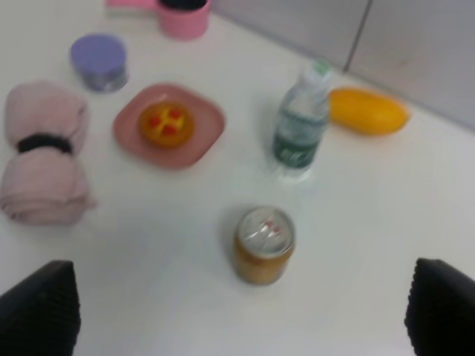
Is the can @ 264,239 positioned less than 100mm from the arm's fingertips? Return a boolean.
false
